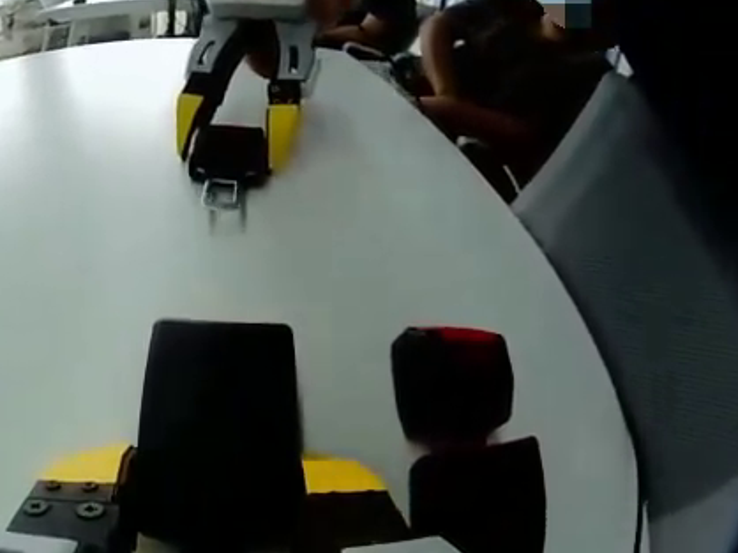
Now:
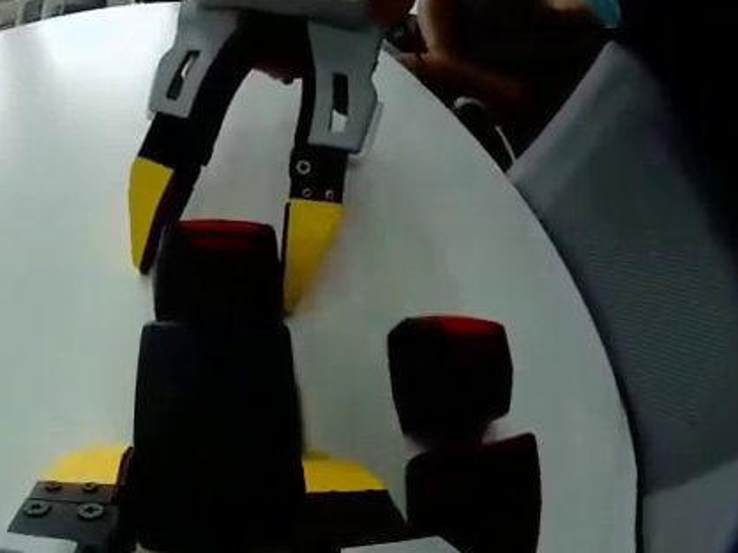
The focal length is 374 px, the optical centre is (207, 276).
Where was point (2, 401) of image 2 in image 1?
[9, 392]
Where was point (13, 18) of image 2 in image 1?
[38, 45]
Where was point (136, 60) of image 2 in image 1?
[156, 92]
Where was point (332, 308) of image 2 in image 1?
[336, 319]
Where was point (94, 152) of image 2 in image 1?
[113, 171]
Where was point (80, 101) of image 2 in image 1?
[101, 125]
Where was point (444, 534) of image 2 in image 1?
on the gripper
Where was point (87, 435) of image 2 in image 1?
[90, 428]
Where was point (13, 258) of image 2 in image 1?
[30, 262]
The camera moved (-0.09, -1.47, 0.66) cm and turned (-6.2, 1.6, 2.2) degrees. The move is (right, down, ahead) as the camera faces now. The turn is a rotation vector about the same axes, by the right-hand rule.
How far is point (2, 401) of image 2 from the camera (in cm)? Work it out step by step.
Same point in image 1: (9, 392)
Lens distortion: too large to triangulate
Depth ≈ 13.3 cm
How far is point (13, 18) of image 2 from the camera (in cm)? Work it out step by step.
Same point in image 1: (38, 45)
Lens distortion: too large to triangulate
Depth ≈ 272.5 cm
